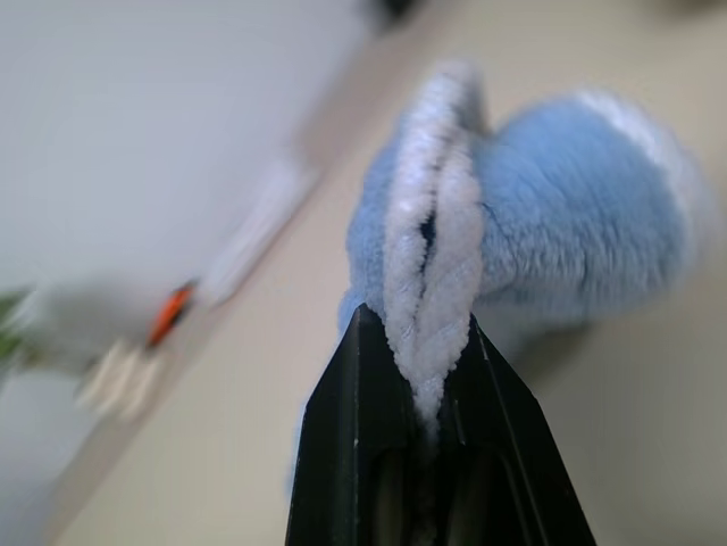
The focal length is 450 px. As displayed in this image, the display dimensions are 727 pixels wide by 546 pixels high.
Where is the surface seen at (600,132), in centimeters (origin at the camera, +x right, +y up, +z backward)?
(4.8, 2.8, -8.8)

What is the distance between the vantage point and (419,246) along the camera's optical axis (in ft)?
0.23

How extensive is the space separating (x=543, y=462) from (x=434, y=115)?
5.7 cm

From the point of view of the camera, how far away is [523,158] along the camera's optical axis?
3.37 inches

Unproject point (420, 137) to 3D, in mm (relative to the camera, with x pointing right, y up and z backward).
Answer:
(11, 23, -76)

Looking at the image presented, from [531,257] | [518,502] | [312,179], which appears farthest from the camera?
[312,179]

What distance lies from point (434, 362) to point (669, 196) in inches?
2.24

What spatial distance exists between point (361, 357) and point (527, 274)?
37mm

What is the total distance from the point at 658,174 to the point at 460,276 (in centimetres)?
4.9

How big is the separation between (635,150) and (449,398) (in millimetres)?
63

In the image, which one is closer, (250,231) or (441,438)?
(441,438)

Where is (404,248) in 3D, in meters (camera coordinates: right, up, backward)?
(0.007, 0.004, -0.069)

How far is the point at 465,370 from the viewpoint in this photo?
65 mm

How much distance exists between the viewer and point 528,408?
0.06m

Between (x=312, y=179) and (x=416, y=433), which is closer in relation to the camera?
(x=416, y=433)

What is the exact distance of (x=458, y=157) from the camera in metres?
0.07

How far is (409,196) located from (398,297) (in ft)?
0.05

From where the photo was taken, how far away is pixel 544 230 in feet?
0.26

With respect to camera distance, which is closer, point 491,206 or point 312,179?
point 491,206

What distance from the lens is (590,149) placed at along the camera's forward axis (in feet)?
0.28

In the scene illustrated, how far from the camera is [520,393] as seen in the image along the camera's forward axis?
6.4cm

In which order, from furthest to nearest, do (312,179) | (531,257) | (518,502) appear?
(312,179)
(531,257)
(518,502)

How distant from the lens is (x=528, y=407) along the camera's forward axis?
0.208ft
